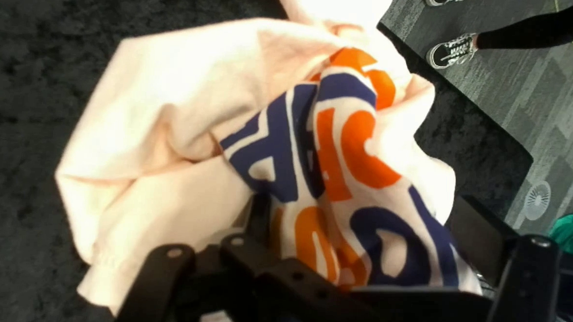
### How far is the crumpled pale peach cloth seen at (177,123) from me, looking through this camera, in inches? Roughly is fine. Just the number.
5

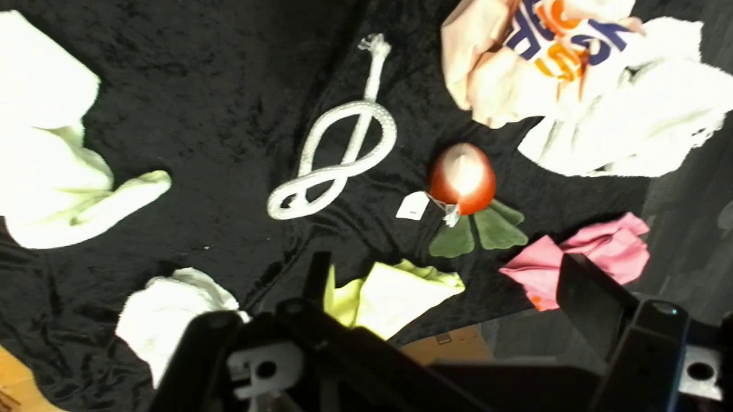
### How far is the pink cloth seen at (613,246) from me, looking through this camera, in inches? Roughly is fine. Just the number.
25

